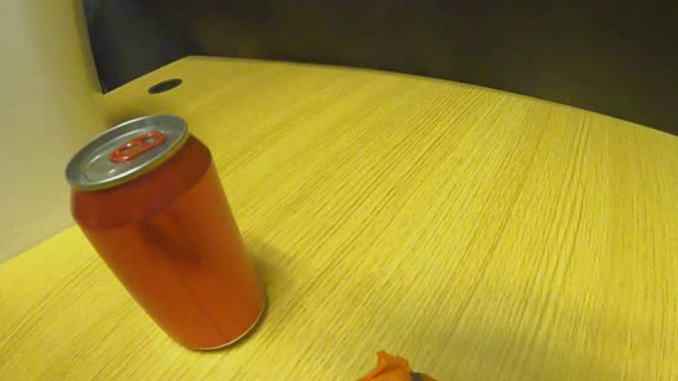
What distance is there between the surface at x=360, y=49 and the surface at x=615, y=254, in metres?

about 0.379m

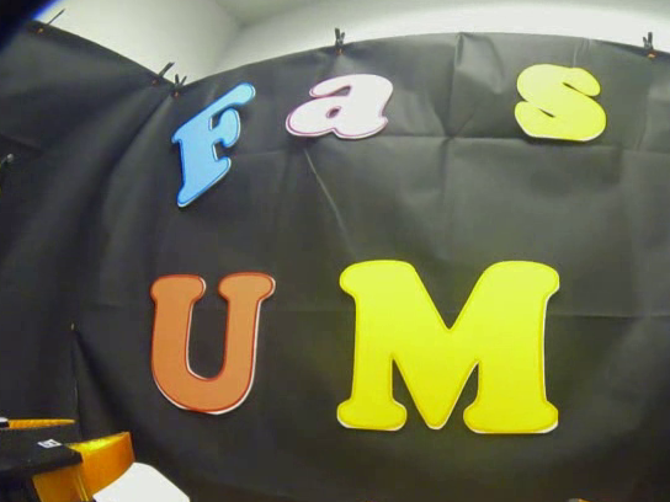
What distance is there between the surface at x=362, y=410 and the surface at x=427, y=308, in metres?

about 0.209m

